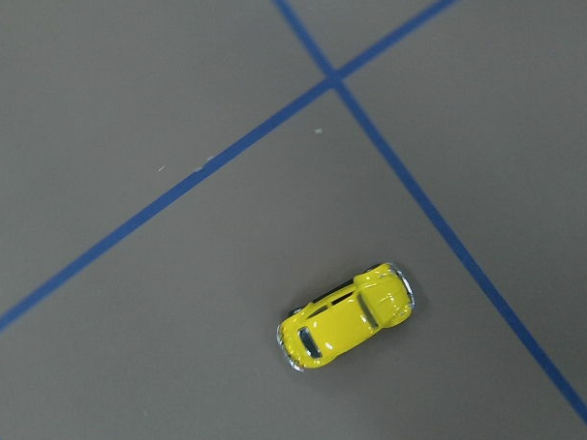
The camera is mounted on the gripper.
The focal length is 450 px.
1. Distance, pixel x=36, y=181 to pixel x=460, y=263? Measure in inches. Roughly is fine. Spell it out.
thirteen inches
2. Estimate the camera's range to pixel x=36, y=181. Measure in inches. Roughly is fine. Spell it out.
fourteen inches
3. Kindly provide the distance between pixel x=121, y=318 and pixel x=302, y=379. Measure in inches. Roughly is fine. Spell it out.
six inches
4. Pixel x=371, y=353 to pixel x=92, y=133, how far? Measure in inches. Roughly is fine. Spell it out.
eleven inches
